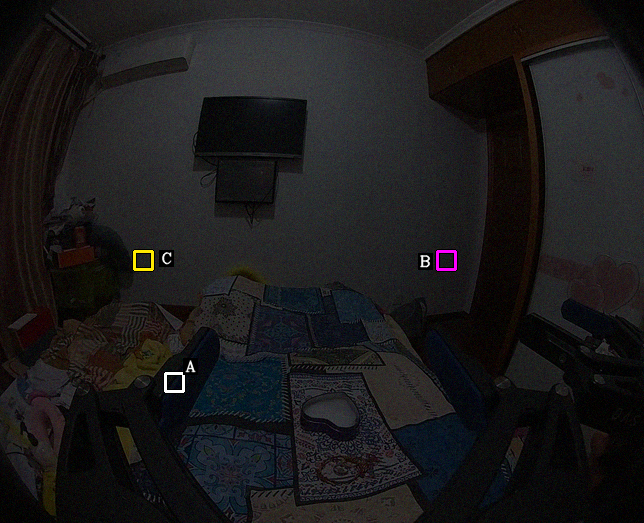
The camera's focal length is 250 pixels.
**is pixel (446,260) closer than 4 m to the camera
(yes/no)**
yes

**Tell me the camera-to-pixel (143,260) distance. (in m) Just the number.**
1.47

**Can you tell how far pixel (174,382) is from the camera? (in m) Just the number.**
0.07

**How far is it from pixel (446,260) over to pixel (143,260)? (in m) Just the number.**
2.48

